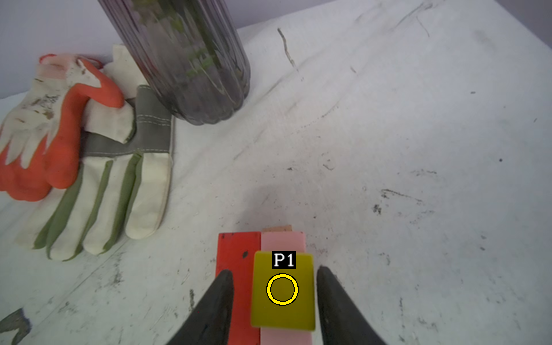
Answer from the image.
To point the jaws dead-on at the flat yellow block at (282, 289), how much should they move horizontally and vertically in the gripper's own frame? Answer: Right 0.6 centimetres, then down 0.2 centimetres.
